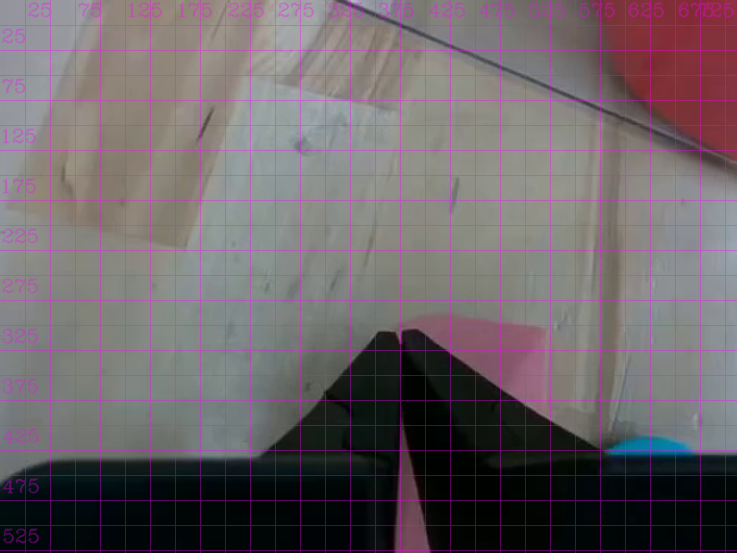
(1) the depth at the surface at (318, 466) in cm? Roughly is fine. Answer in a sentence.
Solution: The depth is 4 centimeters.
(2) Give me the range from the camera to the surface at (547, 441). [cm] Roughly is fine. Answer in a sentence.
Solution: The depth is 6 centimeters.
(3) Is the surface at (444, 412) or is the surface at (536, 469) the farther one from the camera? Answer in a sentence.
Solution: The surface at (444, 412) is the farther one.
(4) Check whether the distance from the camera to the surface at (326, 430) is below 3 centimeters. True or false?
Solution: False
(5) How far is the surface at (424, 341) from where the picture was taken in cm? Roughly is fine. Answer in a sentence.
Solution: It's 10 centimeters away.
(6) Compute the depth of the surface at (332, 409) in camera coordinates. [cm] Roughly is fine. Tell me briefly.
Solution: Approximately 7 centimeters.
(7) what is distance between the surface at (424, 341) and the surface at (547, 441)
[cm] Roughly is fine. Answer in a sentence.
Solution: The distance is about 4 centimeters.
